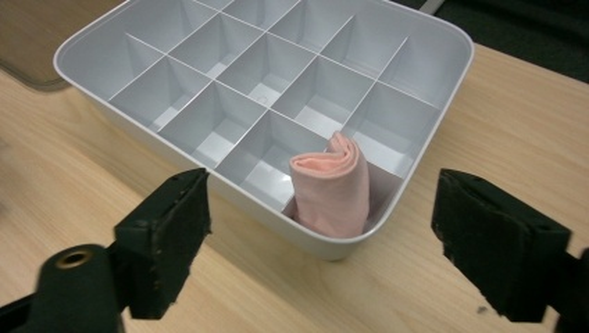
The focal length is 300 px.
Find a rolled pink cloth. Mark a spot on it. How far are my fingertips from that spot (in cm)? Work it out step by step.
Where the fingertips would meet: at (317, 189), depth ≈ 11.2 cm
Rolled pink cloth: at (329, 186), depth ≈ 19.1 cm
Forward = object depth − fingertip depth = 19.1 − 11.2 = 7.9 cm
Right of the fingertips ≈ 1.4 cm
Down from the fingertips ≈ 0.4 cm
Distance = √(forward² + right² + down²) = √(7.9² + 1.4² + 0.4²) = 8.0 cm
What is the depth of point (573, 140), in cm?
30.7
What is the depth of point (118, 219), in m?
0.27
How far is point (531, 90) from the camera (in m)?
0.34
